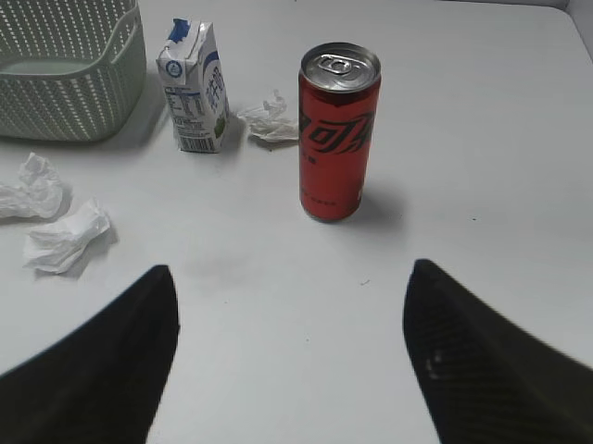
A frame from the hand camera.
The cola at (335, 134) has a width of 2.1 inches.
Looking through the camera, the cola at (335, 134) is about 12.5 inches away.
